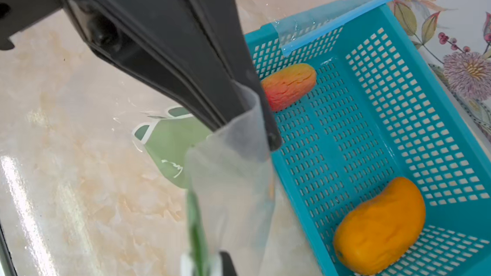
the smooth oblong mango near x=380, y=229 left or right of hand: right
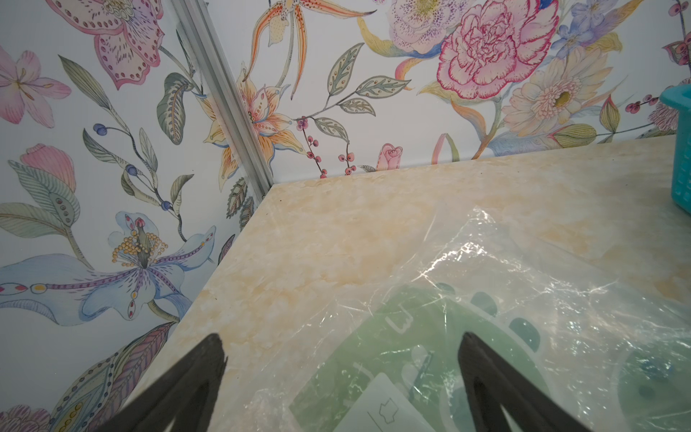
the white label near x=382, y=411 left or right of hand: right
